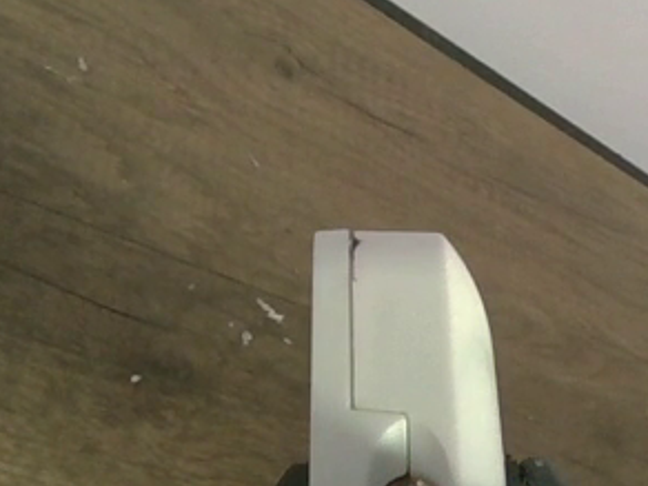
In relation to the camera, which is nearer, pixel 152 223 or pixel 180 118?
pixel 152 223

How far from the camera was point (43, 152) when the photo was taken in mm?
354

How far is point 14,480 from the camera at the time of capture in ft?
0.971

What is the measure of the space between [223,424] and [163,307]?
0.172 feet

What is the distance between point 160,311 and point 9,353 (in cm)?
6.3

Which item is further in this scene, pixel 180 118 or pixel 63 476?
pixel 180 118

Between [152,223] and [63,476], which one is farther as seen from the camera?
[152,223]

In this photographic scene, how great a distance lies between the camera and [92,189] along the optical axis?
36.1 cm

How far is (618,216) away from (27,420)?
46.8cm

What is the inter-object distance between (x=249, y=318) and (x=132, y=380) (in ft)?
0.211

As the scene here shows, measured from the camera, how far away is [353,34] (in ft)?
1.710

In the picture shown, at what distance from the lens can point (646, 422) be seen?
0.546 m

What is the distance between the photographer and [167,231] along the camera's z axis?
37.5 centimetres

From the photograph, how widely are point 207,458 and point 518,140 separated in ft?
1.125

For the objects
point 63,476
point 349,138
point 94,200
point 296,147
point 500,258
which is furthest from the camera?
point 500,258

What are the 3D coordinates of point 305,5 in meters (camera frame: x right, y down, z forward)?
(-0.011, -0.138, 0.502)

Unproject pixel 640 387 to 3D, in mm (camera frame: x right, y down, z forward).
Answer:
(208, 95, 558)

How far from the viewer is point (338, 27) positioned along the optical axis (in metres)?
0.513

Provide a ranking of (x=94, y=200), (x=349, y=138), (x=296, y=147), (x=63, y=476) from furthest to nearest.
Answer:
1. (x=349, y=138)
2. (x=296, y=147)
3. (x=94, y=200)
4. (x=63, y=476)

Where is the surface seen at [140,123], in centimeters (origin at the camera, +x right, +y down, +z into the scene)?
(-8.0, -5.3, 39.1)

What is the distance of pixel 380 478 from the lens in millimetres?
73

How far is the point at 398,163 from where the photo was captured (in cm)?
49.5

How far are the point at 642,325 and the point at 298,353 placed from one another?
30.9 centimetres
